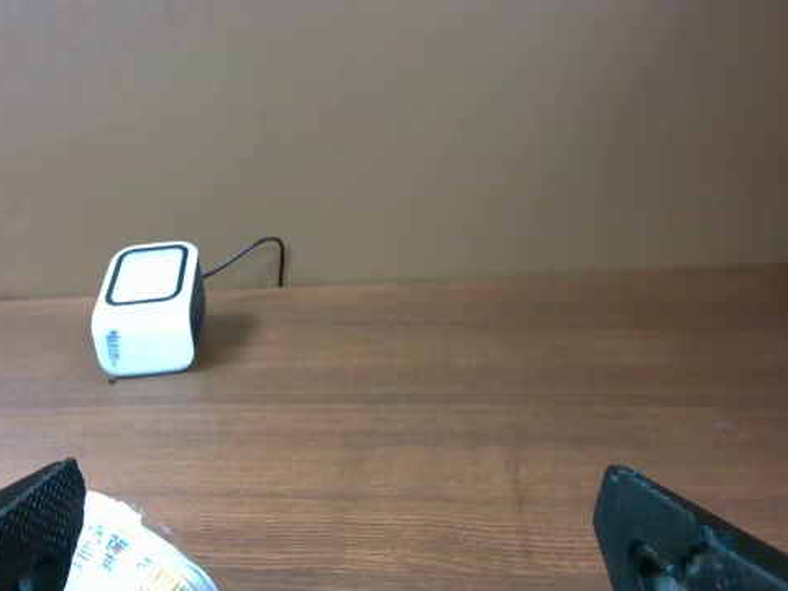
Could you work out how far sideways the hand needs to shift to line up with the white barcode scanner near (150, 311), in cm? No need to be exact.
17cm to the left
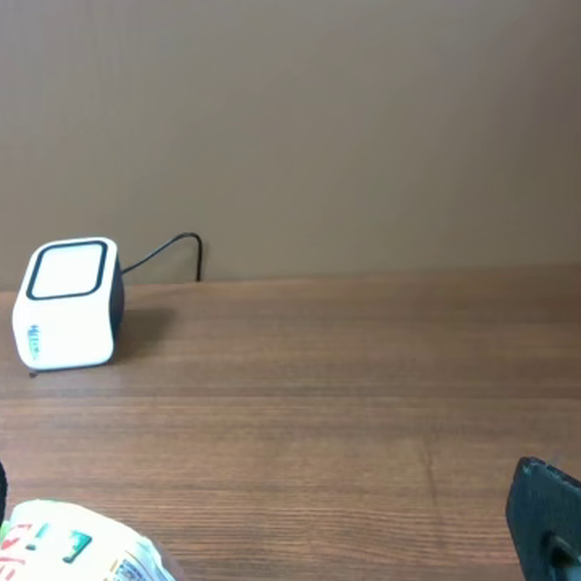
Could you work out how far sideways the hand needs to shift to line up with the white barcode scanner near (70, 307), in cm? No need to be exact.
17cm to the left
